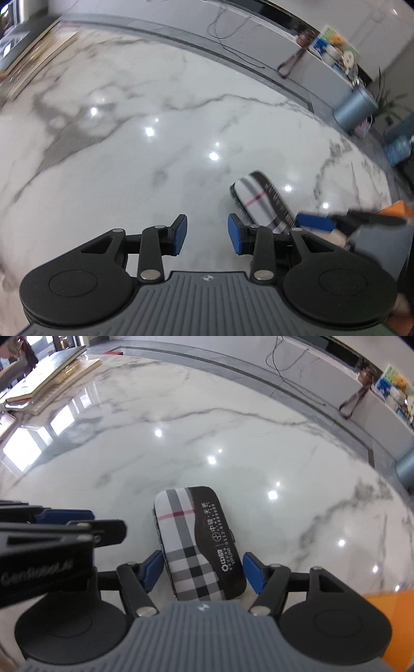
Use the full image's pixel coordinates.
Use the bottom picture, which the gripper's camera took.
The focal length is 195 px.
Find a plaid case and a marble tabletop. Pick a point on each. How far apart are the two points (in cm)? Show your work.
Plaid case: at (196, 543), depth: about 13.6 cm
Marble tabletop: at (233, 445), depth: about 22.7 cm
Gap in the image plane: about 11.1 cm
Depth gap = 22.7 - 13.6 = 9.1 cm
Straight-line distance = sqrt(gap in the image plane^2 + depth gap^2) = sqrt(11.1^2 + 9.1^2) = 14.4 cm
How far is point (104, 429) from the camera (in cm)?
22.7
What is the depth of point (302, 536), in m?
0.186
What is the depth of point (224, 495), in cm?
19.8
